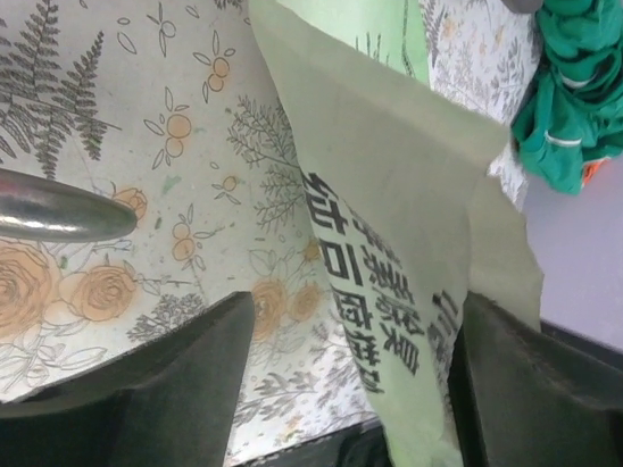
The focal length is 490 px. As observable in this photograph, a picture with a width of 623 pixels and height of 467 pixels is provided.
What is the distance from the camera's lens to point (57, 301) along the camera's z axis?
0.213 m

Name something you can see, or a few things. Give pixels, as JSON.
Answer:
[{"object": "bag", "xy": [393, 226]}]

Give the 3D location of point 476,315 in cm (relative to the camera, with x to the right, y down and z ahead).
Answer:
(4.5, 2.2, 12.7)

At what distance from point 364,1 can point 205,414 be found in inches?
7.66

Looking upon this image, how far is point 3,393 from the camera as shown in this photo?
0.674ft

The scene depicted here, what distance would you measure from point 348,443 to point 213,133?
0.313m

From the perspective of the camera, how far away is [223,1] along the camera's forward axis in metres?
0.235

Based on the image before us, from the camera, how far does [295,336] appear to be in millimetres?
344

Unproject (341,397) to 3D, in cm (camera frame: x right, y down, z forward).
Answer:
(2.6, 14.0, 41.3)

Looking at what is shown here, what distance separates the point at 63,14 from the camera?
0.617ft

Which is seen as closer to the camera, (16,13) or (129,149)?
(16,13)

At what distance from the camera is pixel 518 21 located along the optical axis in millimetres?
512

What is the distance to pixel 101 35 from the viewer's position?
0.199 meters

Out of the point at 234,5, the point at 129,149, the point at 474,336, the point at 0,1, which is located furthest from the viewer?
the point at 234,5

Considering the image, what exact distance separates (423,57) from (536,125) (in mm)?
322

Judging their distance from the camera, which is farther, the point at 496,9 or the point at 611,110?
the point at 611,110

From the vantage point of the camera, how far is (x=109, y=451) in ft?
0.223

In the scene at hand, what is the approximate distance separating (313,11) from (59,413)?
181mm
